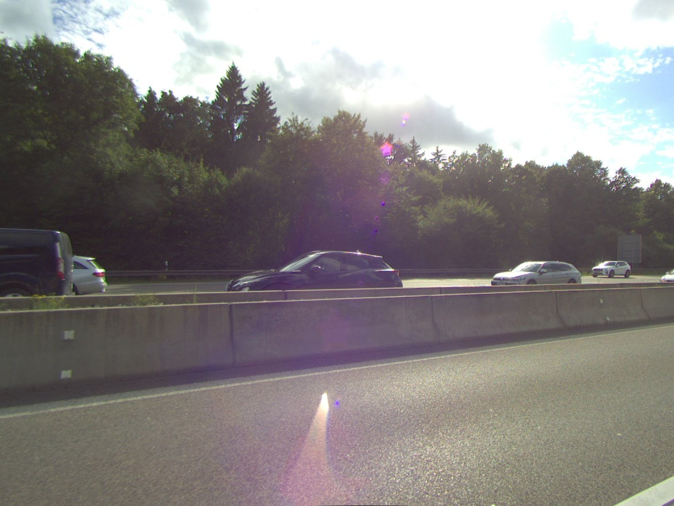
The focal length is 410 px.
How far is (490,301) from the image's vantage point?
8.01 meters

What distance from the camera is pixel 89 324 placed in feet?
16.7

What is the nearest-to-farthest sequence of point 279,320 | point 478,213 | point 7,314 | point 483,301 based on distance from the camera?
point 7,314
point 279,320
point 483,301
point 478,213

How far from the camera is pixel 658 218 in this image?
72681 mm

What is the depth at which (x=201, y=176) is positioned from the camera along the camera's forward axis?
34614 mm

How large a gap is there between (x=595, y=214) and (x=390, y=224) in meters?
43.4

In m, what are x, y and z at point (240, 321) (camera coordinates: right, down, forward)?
(-1.33, 0.92, 5.86)

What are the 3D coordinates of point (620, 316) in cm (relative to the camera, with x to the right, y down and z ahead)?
(694, 150, 966)

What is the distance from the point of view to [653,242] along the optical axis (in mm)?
63464

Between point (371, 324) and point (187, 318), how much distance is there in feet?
9.15

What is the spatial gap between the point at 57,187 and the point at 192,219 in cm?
864

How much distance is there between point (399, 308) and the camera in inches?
277

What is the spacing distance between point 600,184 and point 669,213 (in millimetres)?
16783

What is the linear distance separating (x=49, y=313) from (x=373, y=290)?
516cm

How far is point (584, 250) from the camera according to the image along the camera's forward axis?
60.8 metres

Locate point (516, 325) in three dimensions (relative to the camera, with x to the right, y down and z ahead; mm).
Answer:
(3614, 1404, 8082)

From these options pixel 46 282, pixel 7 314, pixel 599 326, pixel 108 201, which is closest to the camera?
pixel 7 314

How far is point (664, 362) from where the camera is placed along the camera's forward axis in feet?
18.9

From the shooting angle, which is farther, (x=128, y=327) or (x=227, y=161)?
(x=227, y=161)

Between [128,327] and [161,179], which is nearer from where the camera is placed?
[128,327]

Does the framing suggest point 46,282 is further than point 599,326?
Yes

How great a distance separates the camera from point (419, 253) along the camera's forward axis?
42820 mm

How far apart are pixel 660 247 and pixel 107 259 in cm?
7741
